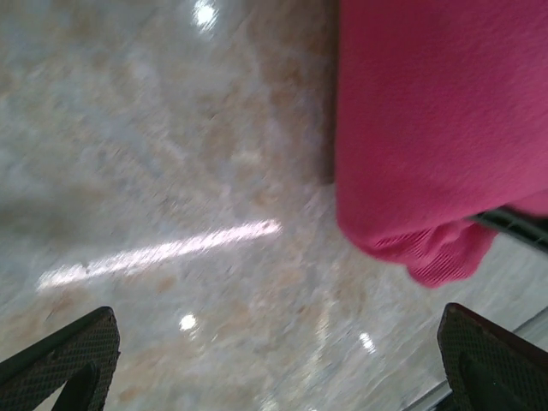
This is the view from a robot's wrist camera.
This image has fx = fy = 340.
Which of these two is further from the camera: the spot at [244, 187], the spot @ [428, 128]?
Answer: the spot at [244, 187]
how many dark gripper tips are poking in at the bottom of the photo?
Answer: there are two of them, one on each side.
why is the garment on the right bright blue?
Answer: it isn't blue, it's a pinkish red.
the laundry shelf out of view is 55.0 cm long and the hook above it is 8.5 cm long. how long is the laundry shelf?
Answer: 55.0 cm
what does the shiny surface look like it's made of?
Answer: it looks like polished stone or glossy tile with a marbled pattern.
